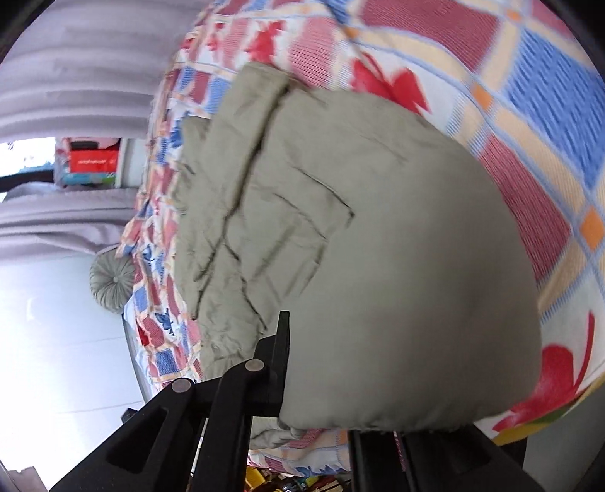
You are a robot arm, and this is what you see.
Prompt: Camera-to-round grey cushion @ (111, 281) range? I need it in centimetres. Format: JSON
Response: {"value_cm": 102}

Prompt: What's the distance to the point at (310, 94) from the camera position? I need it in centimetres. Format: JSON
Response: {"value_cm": 20}

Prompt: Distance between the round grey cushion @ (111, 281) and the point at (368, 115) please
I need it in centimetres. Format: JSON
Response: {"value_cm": 144}

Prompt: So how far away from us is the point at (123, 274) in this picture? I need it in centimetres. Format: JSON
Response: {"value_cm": 105}

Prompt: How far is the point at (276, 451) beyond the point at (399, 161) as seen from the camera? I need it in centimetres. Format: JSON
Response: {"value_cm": 14}

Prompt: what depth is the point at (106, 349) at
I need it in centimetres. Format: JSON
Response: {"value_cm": 88}

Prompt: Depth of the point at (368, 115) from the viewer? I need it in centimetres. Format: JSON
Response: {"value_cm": 15}

